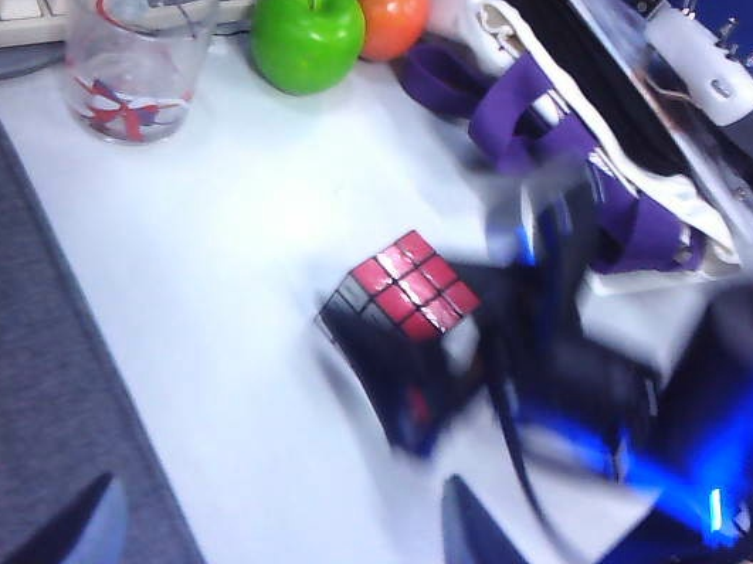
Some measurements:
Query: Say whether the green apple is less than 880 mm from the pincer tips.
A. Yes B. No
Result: A
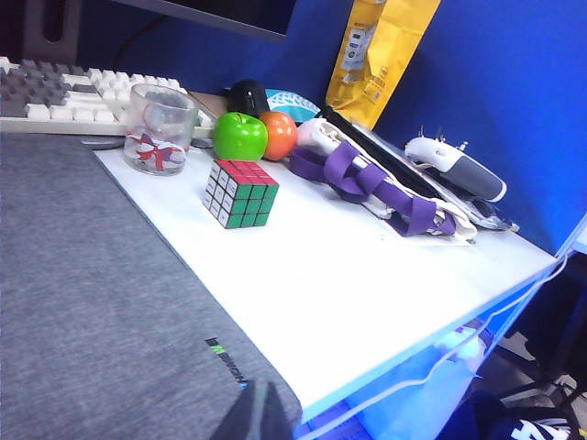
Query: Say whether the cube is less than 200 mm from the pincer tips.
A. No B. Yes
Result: A
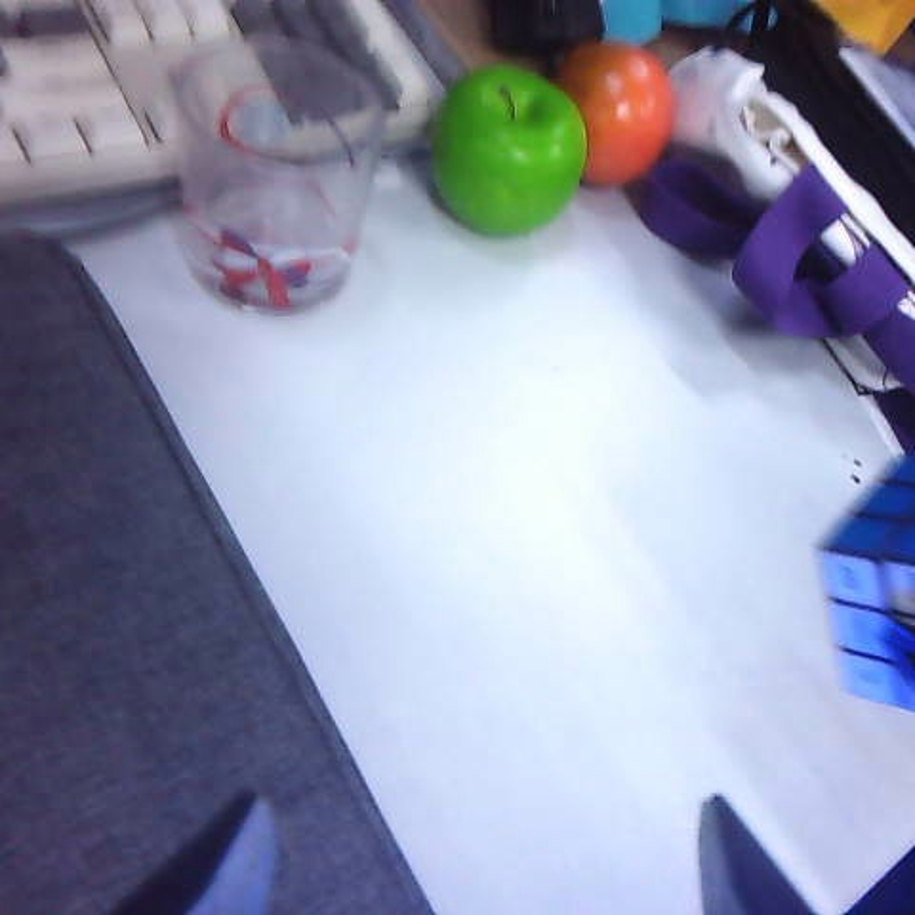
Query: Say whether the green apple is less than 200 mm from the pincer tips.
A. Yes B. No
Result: B
